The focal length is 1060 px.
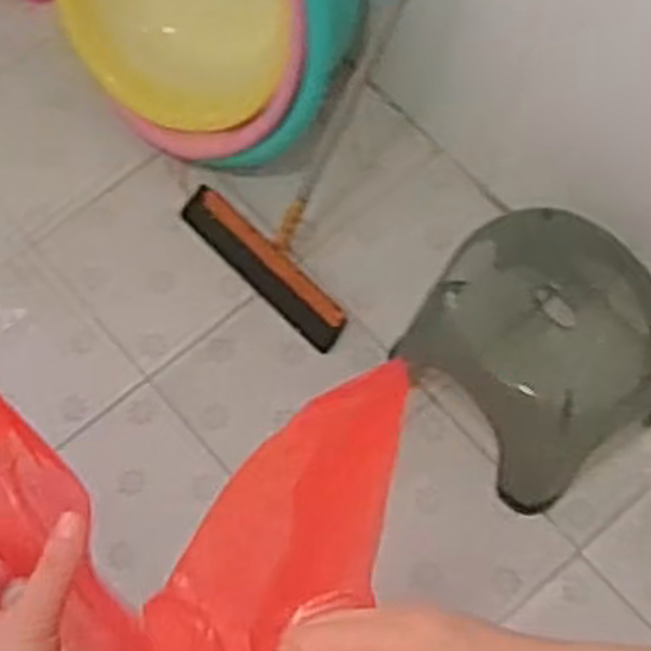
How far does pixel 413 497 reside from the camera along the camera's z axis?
153.1 cm

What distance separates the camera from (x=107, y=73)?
5.558 feet

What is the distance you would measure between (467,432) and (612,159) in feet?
1.383

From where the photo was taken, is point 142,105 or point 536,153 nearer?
point 536,153

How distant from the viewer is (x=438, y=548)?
152.0 centimetres

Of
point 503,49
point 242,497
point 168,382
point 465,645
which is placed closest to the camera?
point 465,645

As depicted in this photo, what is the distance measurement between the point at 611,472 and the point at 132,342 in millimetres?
742

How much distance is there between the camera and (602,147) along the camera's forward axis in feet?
4.639

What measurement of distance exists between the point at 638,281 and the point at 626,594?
441 mm

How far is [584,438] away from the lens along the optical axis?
1316 millimetres

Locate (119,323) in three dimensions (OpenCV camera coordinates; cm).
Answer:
(-32.6, -0.3, 166.0)

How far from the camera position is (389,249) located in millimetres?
1668

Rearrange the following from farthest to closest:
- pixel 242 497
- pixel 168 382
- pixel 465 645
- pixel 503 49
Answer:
pixel 168 382
pixel 503 49
pixel 242 497
pixel 465 645

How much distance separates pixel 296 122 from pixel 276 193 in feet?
0.509

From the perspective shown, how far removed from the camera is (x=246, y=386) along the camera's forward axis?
1.566 metres

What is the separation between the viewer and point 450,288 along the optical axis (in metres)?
1.339

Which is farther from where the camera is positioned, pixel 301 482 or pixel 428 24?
pixel 428 24

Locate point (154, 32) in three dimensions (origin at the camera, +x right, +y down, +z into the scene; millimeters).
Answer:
(-269, -459, 1683)

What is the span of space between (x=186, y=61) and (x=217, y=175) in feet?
0.606

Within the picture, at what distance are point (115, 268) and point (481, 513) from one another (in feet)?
2.279

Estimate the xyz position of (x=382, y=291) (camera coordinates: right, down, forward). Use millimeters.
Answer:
(88, -51, 1636)

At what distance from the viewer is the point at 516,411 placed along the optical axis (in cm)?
137.1
